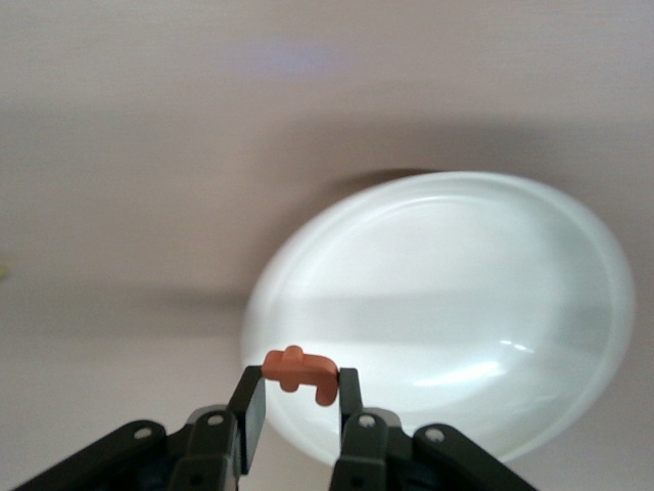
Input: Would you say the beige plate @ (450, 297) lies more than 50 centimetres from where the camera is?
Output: no
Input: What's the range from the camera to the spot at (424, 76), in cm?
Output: ~17.9 centimetres
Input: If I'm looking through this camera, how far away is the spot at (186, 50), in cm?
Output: ~17.2 centimetres
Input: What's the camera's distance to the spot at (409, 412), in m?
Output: ~0.256 metres
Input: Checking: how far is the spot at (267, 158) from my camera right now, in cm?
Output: ~19.2 centimetres
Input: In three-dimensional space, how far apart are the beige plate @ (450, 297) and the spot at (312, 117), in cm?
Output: ~12.3 centimetres
